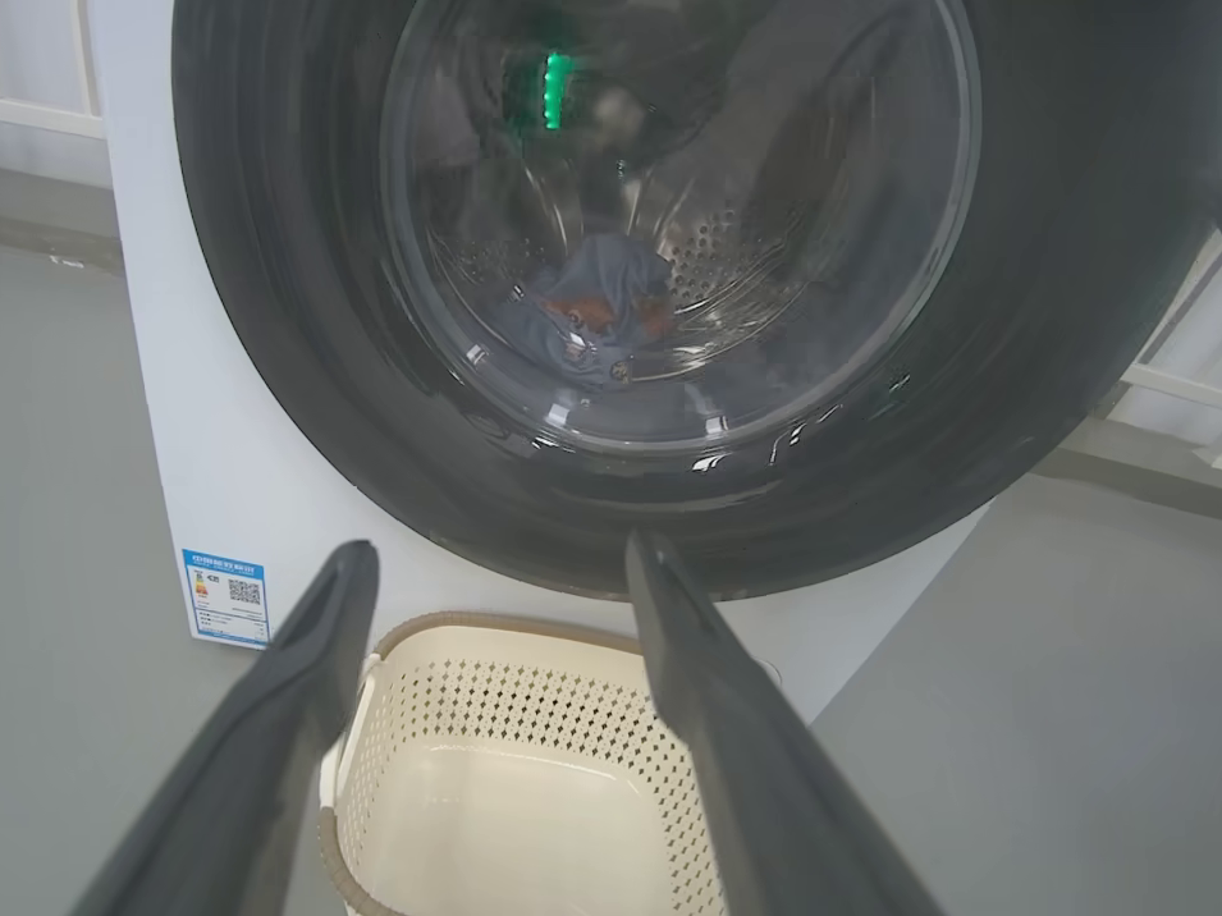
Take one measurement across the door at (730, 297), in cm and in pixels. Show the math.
Actual size ~ 47.3 cm
Endpoints: (220, 297), (1170, 297)
Size in the image = 1170 - 220 = 950 px
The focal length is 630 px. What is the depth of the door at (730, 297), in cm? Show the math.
Distance = focal length * actual size / size in the image = 630 * 47.3 / 950 = 31.4 cm
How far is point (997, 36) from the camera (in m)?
0.253
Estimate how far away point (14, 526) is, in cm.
62.8
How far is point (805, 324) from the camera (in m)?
0.369
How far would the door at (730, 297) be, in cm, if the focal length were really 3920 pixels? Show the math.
Distance = focal length * actual size / size in the image = 3920 * 47.3 / 950 = 195.2 cm
